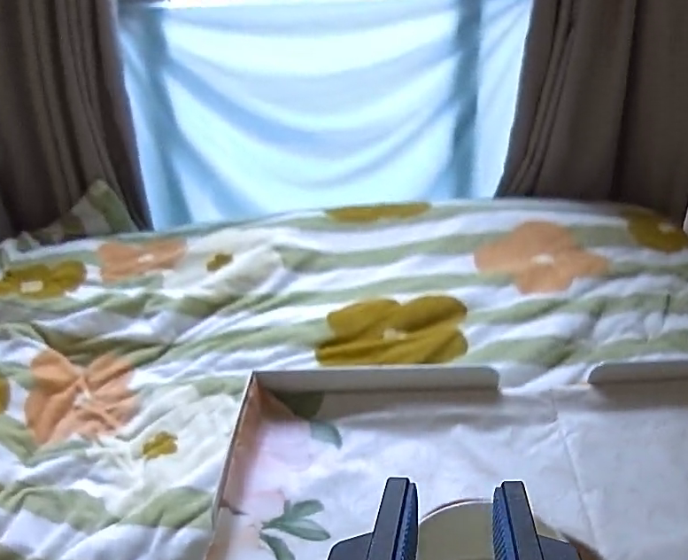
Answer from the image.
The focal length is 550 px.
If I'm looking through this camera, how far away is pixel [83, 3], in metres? 1.27 m
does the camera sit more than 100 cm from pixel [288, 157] Yes
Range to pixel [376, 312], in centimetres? 114 cm
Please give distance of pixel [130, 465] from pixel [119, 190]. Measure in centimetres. 98 cm
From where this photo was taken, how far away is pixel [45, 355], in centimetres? 107 cm
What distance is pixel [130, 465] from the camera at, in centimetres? 87 cm
